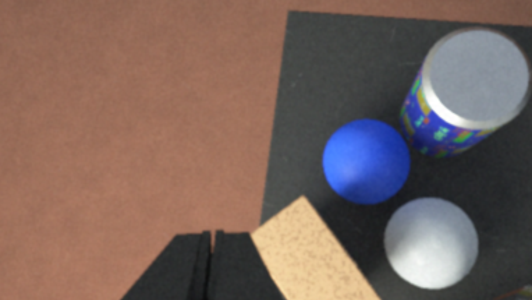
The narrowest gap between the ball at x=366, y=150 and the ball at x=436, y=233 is 11 mm.
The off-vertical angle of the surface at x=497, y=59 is 90 degrees.
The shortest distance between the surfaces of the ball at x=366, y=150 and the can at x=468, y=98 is 9 mm.
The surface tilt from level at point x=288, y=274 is 0 degrees.
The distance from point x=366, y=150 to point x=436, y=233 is 76 mm.
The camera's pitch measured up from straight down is 12 degrees.
